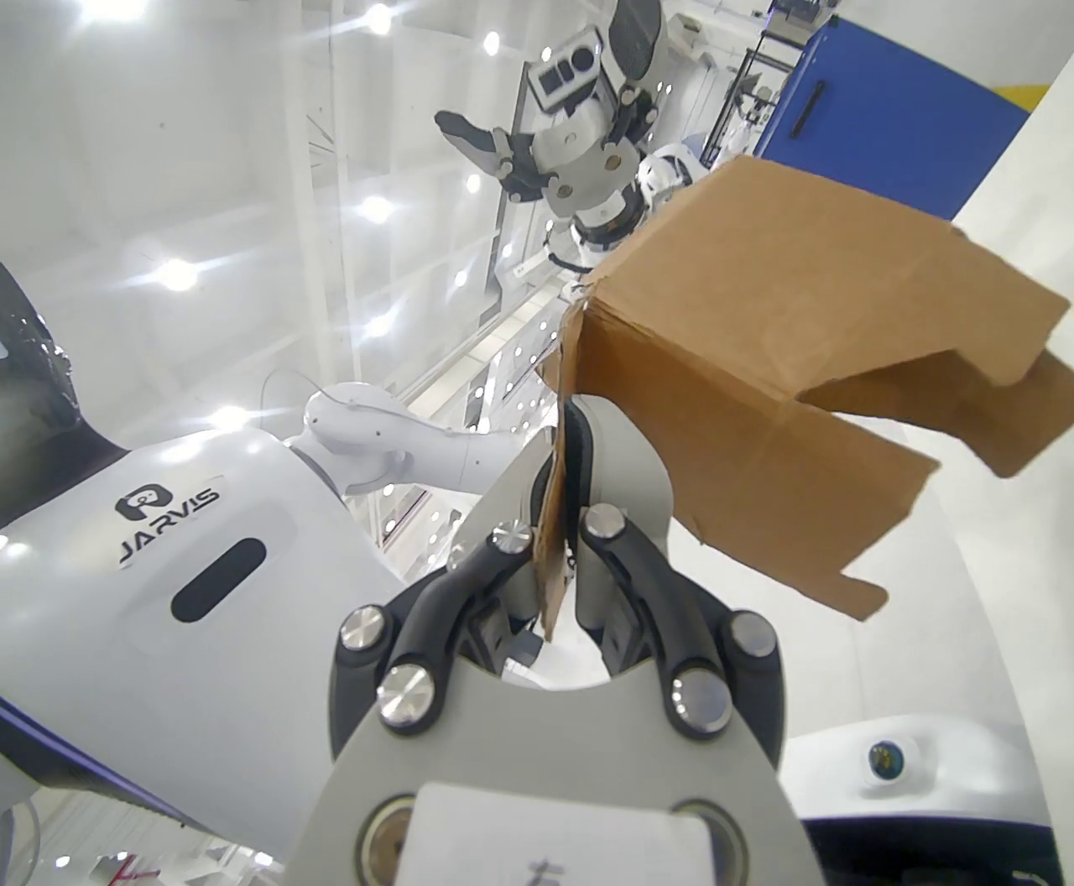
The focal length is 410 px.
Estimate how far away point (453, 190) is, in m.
4.898
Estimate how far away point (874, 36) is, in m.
0.850
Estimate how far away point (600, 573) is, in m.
0.081
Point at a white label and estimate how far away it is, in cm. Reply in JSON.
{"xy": [475, 838], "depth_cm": 4.6}
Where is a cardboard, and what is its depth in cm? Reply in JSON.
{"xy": [710, 340], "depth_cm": 11.3}
